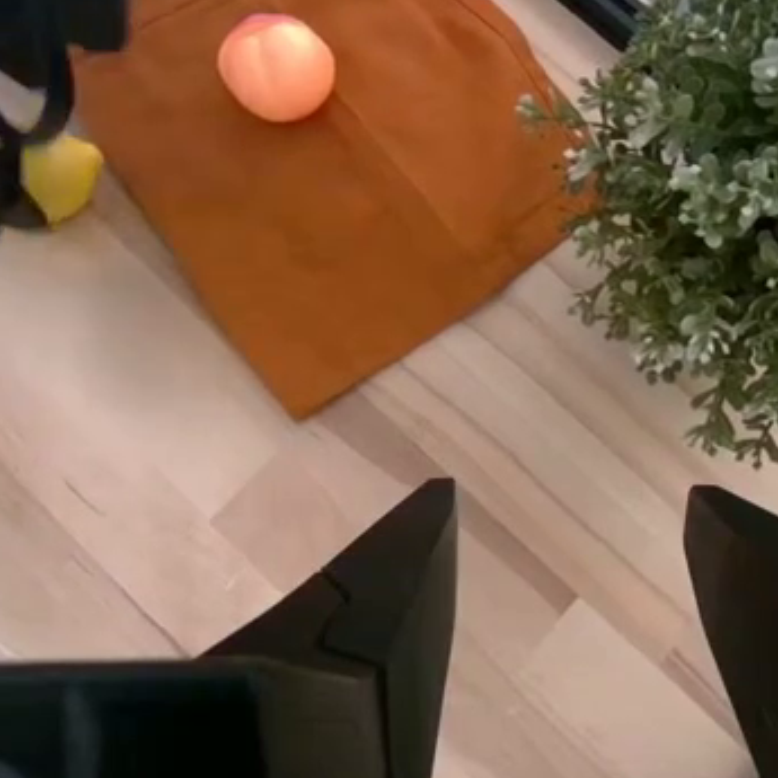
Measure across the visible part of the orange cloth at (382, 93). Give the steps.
Real span: about 22.4 cm
Edges: (165, 238), (501, 14)
Span in pixels = sqrt((501 - 165)^2 + (238 - 14)^2) = 404 px
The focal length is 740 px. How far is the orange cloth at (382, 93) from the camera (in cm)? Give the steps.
Distance = focal length * real span / span in pixels = 740 * 22.4 / 404 = 41.0 cm
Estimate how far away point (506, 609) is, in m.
0.346
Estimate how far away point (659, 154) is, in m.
0.254
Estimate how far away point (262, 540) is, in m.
0.343
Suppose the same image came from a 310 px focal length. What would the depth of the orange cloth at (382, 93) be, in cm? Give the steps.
Distance = focal length * real span / span in pixels = 310 * 22.4 / 404 = 17.2 cm
